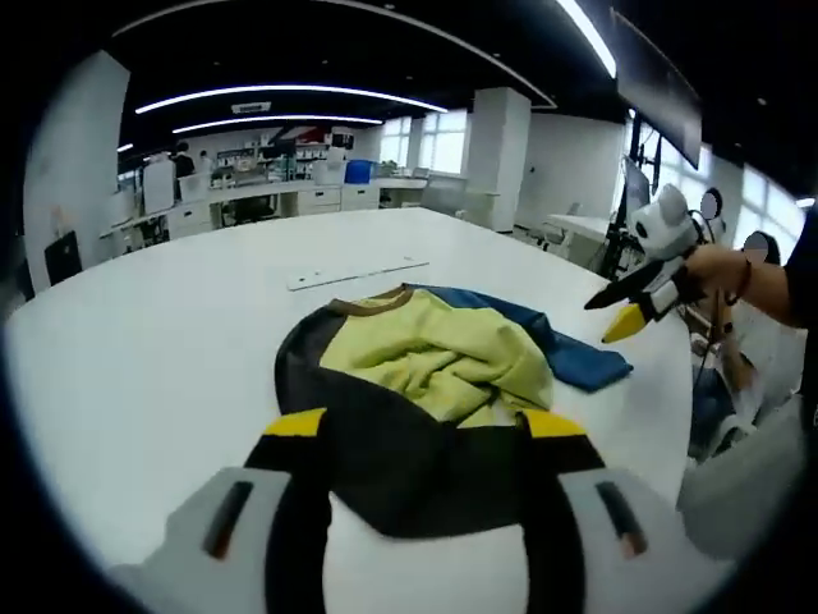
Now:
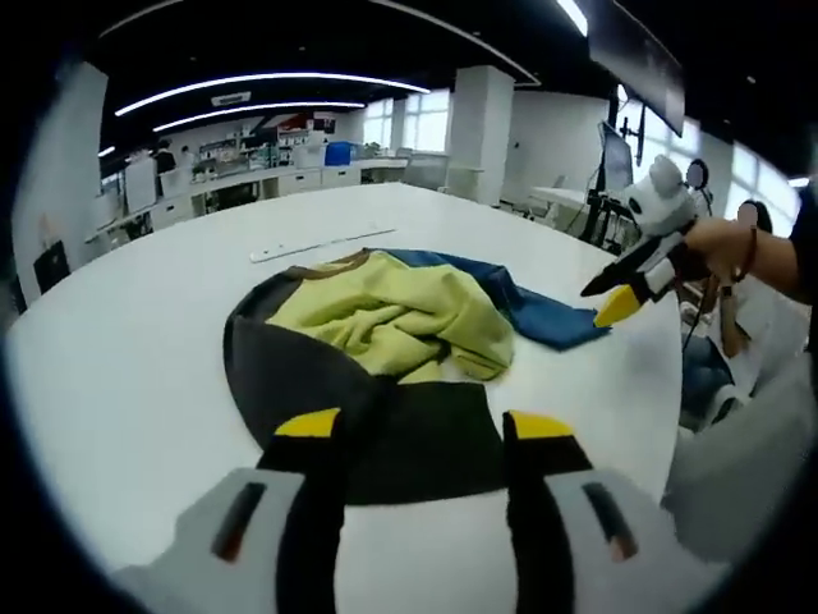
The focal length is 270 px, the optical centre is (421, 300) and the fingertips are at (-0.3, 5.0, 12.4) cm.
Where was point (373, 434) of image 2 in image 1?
[441, 475]
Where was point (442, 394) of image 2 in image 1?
[497, 437]
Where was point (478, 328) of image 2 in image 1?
[530, 377]
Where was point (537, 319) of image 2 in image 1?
[571, 363]
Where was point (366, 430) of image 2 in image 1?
[433, 473]
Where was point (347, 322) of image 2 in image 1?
[402, 366]
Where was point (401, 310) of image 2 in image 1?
[455, 356]
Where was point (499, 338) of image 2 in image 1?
[543, 384]
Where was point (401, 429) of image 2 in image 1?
[461, 469]
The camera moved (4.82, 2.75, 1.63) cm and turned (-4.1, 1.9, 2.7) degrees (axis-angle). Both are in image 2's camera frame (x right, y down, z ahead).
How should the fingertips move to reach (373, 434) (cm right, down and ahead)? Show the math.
Match in image 1: (441, 475)
Lens distortion: too large to triangulate
Estimated depth ~ 16.3 cm
Right of the camera ~ -3.2 cm
Down from the camera ~ 9.0 cm
Offset = (right, down, depth) - fingertips = (-3.2, 9.0, 16.3) - (-0.3, 5.0, 12.4) = (-2.9, 4.0, 3.9) cm
Is that point where the fingertips would close? no
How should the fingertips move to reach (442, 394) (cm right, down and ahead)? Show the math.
Match in image 1: (497, 437)
Lens distortion: too large to triangulate
Estimated depth ~ 19.8 cm
Right of the camera ~ 1.7 cm
Down from the camera ~ 7.3 cm
Offset = (right, down, depth) - fingertips = (1.7, 7.3, 19.8) - (-0.3, 5.0, 12.4) = (2.0, 2.3, 7.4) cm
Is that point where the fingertips would close? no
